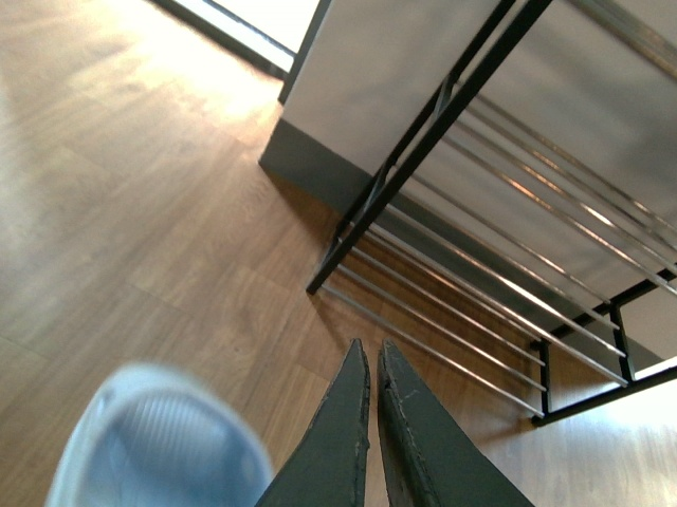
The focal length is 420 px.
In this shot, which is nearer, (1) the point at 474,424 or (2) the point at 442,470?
(2) the point at 442,470

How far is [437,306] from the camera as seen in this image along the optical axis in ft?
2.740

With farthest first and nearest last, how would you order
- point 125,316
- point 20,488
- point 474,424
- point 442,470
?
point 474,424, point 125,316, point 20,488, point 442,470

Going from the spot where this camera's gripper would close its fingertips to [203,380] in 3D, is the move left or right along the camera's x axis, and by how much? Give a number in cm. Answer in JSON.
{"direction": "left", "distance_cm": 18.4}

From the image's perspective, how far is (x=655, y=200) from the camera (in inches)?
23.67

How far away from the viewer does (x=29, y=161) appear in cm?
62.2

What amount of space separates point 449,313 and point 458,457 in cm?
80.6

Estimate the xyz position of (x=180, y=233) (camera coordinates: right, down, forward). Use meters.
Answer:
(-0.251, -0.039, 0.667)

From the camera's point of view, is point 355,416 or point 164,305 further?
point 164,305

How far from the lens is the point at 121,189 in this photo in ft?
2.181

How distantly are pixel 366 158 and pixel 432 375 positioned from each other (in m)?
0.397

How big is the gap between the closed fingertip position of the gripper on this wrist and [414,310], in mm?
706

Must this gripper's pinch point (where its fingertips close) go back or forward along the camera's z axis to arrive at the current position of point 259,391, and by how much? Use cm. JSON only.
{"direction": "forward", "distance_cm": 47.3}

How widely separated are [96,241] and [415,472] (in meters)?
0.640

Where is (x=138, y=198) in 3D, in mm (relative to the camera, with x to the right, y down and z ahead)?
(-320, -97, 669)

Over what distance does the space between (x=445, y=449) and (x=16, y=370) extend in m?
0.550

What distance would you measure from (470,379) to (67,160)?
770mm

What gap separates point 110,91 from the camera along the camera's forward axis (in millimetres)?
792

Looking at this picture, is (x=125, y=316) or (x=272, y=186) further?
(x=272, y=186)

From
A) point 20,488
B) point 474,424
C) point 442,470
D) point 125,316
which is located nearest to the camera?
point 442,470

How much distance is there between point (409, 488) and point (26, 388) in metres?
0.532

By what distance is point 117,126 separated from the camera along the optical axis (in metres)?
0.745

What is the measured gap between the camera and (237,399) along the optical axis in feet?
1.816

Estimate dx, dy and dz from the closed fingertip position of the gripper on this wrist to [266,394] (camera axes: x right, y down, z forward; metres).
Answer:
(-0.107, 0.164, 0.475)

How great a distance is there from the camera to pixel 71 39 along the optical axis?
0.830 metres

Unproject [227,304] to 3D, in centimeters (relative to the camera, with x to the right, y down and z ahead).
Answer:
(-16.6, 6.9, 63.0)

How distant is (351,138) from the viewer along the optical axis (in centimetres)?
73.8
